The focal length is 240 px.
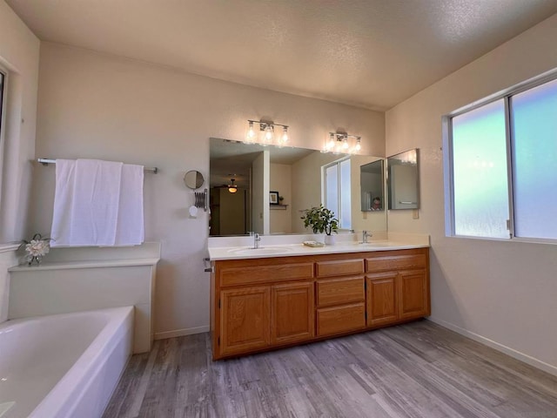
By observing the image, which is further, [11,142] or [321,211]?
[321,211]

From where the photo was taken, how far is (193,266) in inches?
90.0

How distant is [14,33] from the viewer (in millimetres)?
1685

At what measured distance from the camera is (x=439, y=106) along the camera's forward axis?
8.16ft

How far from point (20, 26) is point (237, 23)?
1.58 m

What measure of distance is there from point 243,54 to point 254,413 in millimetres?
2609

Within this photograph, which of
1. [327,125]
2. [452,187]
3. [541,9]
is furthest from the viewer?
[327,125]

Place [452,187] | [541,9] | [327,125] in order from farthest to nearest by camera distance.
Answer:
[327,125]
[452,187]
[541,9]

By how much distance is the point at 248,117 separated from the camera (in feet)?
8.30

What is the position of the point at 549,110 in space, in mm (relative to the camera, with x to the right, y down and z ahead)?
(2017, -735, 1772)

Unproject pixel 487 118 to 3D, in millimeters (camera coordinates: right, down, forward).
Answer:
(1899, -817, 2162)

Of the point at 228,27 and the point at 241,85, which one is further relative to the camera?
the point at 241,85

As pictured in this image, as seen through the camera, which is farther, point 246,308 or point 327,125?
point 327,125

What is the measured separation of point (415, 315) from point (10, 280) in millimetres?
3473

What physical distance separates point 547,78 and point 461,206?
113cm

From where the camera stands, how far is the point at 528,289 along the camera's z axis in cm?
181

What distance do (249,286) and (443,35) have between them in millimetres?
2469

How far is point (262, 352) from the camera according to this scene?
1962mm

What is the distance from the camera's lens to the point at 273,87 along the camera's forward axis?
8.50ft

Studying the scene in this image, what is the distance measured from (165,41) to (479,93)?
2737 millimetres

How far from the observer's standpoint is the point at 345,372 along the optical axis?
1.71 m

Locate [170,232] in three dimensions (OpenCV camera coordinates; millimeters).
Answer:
(-1013, 224, 2229)

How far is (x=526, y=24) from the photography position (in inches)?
69.0
